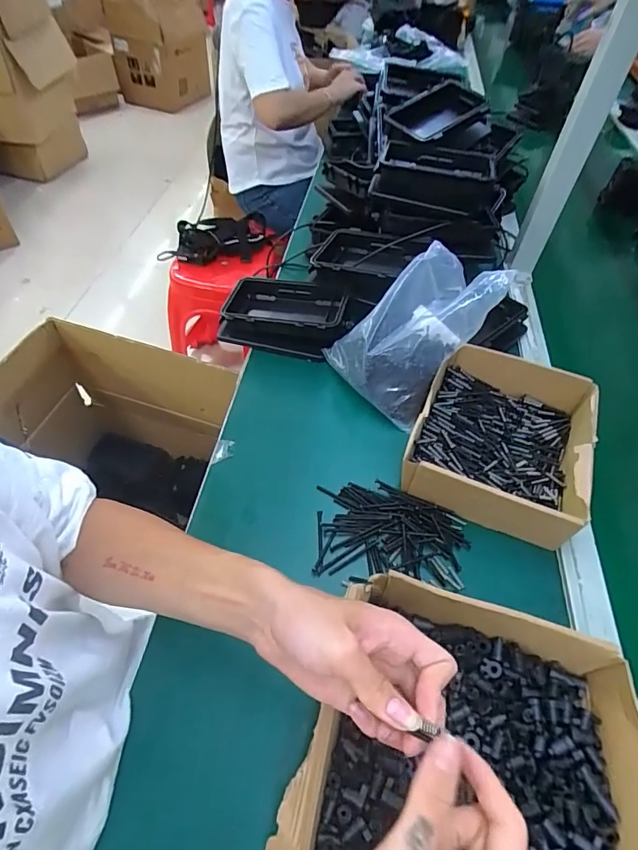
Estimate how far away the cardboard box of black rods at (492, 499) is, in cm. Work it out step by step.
Edge pixels: (408, 437), (591, 498)
Real size ~ 22.9 cm
Size in the image = sqrt((591 - 408)**2 + (498 - 437)**2) = 193 px
Focal length ~ 460 px
Depth = focal length * real size / size in the image = 460 * 22.9 / 193 = 54.6 cm
